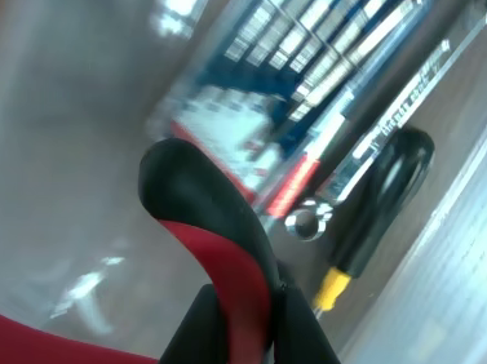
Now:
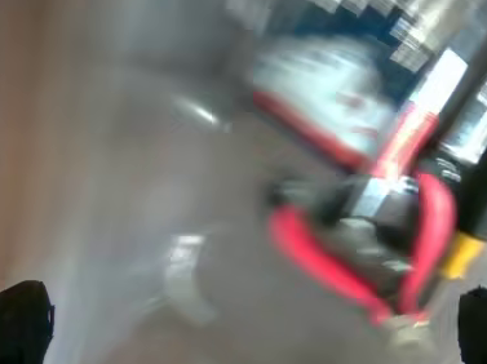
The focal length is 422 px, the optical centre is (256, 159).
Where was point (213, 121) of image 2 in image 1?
hidden
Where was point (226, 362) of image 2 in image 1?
out of view
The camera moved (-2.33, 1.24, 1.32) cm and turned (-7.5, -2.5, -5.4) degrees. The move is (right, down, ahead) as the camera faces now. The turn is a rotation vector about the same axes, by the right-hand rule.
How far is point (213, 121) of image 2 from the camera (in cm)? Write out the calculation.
Match in image 1: hidden, so can't triangulate
Estimated depth ≈ 22.7 cm
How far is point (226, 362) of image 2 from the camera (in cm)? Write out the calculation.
Match in image 1: out of view, so can't triangulate
Estimated depth ≈ 26.2 cm
